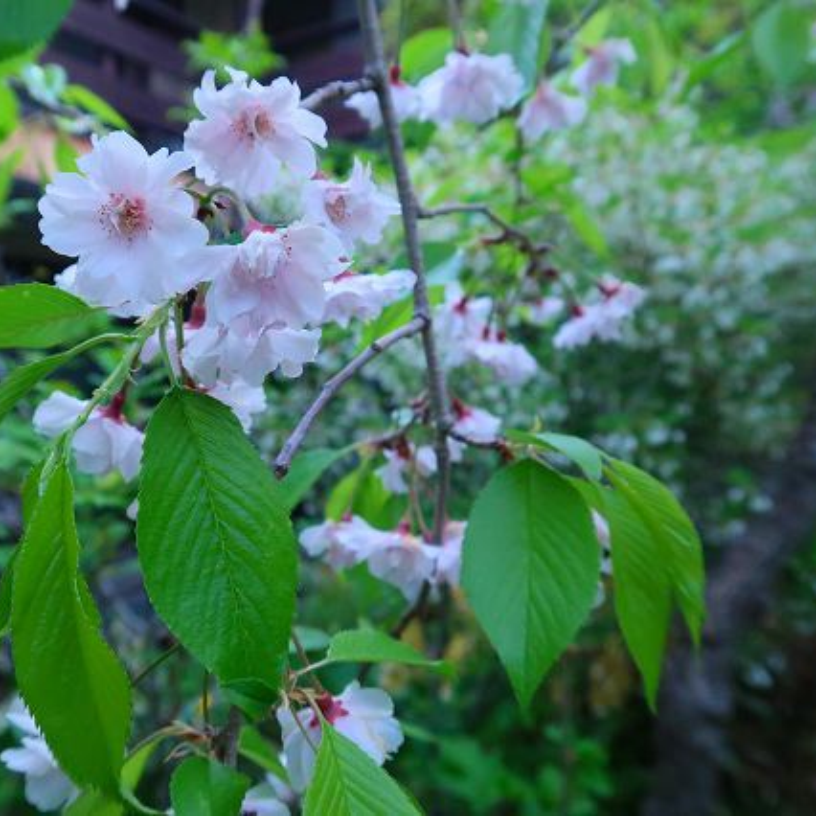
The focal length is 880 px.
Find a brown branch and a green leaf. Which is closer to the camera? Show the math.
Brown branch: pixel (336, 387), depth ≈ 25.8 cm
Green leaf: pixel (66, 646), depth ≈ 18.6 cm
Compare the depths: 18.6 < 25.8
Closer: green leaf
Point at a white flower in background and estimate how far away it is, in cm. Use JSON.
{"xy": [125, 225], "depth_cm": 20.7}
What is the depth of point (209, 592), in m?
0.191
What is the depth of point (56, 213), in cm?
21.8
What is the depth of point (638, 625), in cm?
26.0
